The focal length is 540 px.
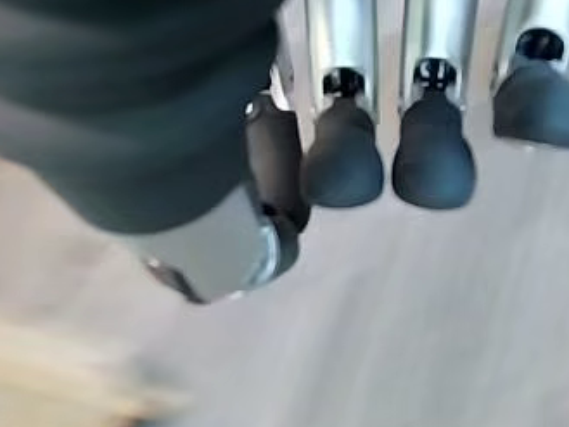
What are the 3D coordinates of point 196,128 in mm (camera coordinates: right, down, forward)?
(-14, -14, 89)

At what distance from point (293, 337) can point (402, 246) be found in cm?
22.9

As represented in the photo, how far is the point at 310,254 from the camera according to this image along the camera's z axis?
886mm

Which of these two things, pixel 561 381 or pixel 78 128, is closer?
pixel 78 128

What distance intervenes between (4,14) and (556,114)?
11.9 cm

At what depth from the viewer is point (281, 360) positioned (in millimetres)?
846

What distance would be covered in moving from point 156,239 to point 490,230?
610 mm

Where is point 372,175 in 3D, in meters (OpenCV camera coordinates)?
(0.024, -0.010, 0.143)

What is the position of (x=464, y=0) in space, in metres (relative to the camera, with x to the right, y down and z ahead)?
(0.050, -0.058, 0.142)

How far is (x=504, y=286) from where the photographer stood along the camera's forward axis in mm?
605

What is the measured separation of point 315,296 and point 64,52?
78.6cm

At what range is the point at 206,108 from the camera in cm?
8.7

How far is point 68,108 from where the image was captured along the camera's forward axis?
7.9 cm

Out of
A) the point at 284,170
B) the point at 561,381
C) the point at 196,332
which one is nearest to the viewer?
the point at 284,170

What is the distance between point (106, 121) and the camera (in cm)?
8.2

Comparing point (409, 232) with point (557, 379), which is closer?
point (557, 379)

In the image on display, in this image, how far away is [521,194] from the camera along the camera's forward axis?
641 mm

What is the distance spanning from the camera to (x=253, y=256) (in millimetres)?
134

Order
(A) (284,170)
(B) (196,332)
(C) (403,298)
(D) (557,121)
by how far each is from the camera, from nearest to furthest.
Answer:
(D) (557,121), (A) (284,170), (C) (403,298), (B) (196,332)

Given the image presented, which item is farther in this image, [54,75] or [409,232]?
[409,232]

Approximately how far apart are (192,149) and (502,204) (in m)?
0.632

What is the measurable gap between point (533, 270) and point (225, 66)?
58.8cm

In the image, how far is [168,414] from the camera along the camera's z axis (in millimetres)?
992
